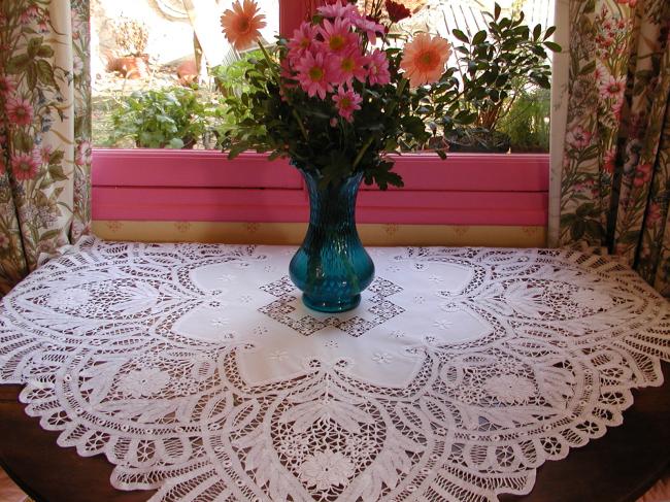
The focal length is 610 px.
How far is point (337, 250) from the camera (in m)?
1.135
